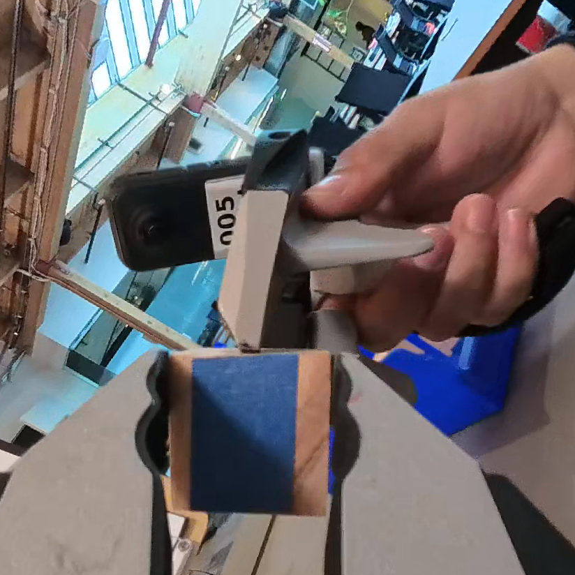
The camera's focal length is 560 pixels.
The scene depth at the point at [551, 269] is 8.9 inches.
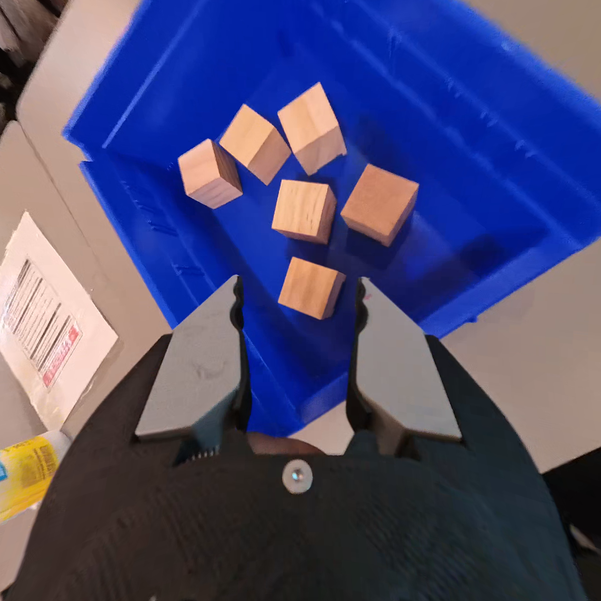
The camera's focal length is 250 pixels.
The scene depth at the point at [381, 25] is 5.6 inches.
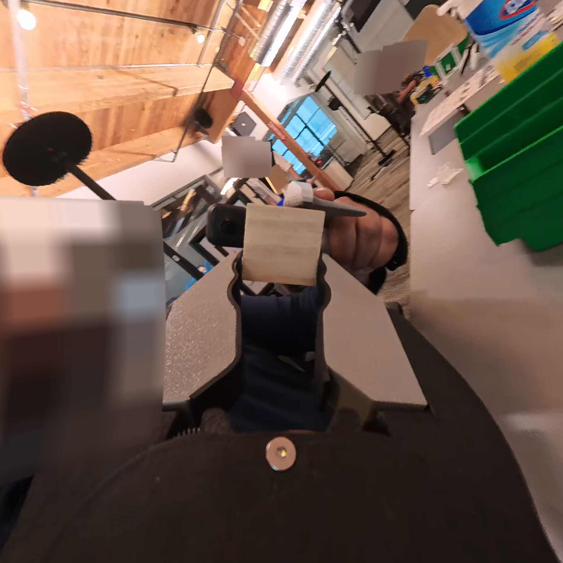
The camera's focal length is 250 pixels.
The scene depth at the point at [64, 186] is 129.8 inches.
